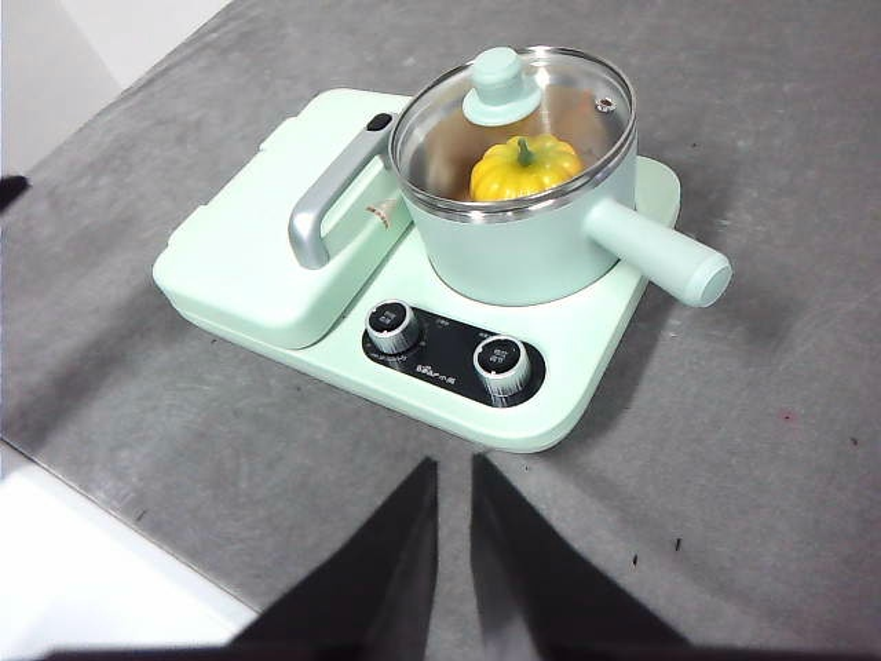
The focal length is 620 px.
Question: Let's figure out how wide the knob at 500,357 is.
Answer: The knob at 500,357: about 3.3 centimetres.

